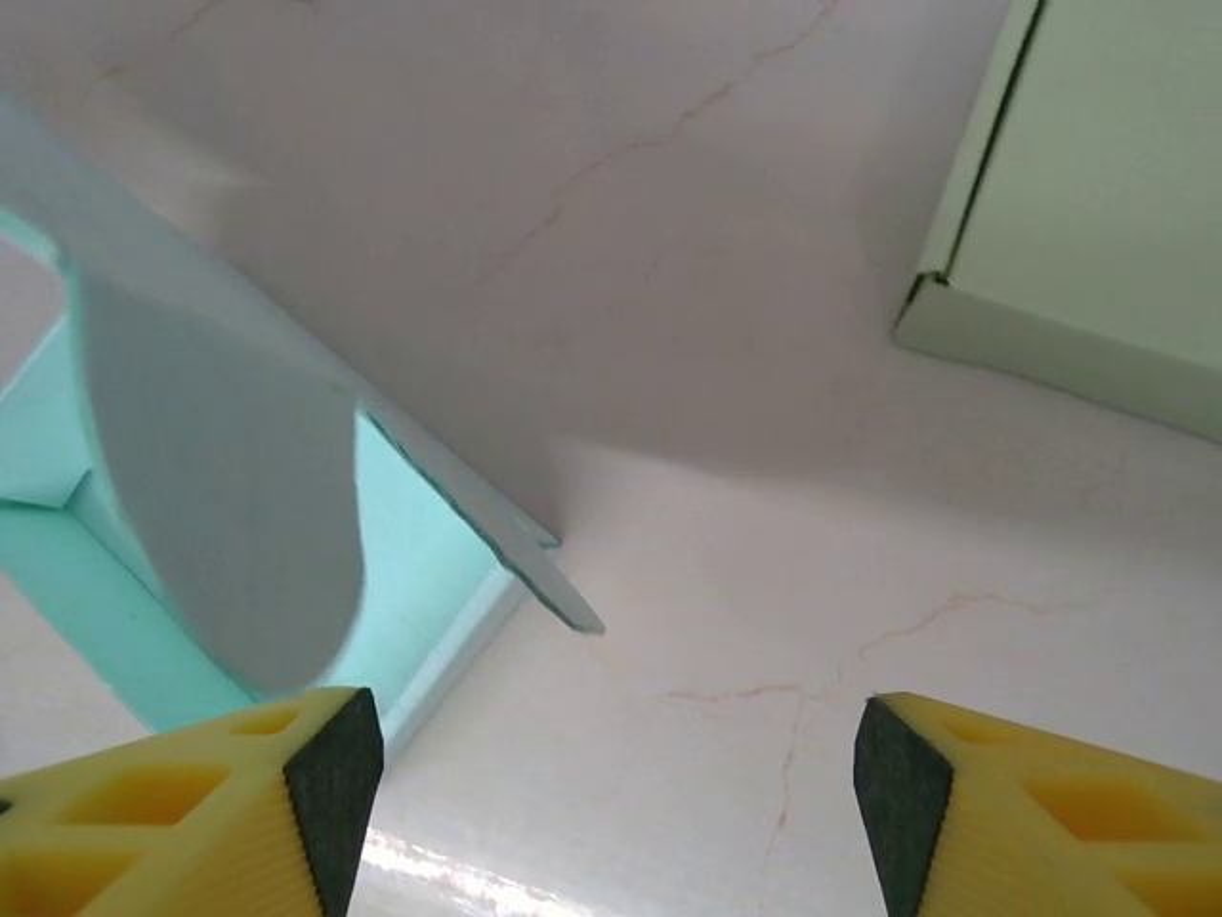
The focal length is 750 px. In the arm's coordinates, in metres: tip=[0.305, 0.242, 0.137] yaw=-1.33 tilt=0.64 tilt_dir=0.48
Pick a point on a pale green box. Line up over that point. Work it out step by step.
Pale green box: at (1098, 172)
Going straight down, the gripper lands at: (688, 641)
Offset right in the image ≈ 0.097 m
Offset up in the image ≈ 0.110 m
Image right, in the arm's axes = (cos(yaw), sin(yaw)) = (cos(-1.33), sin(-1.33)) = (0.238, -0.971)
Image up, in the arm's axes = (-sin(yaw), cos(yaw)) = (0.971, 0.238)
Move = offset right × image right + offset up × image up = 0.097 × (0.238, -0.971) + 0.110 × (0.971, 0.238) = (0.130, -0.068) m
Goal = tip + move = (0.305, 0.242) + (0.130, -0.068) = (0.435, 0.174) m
Length of the move = √(0.130² + (-0.068)²) = 0.147 m
Lined up already (within 0.02 m)? 0.147 ≥ 0.02, so no
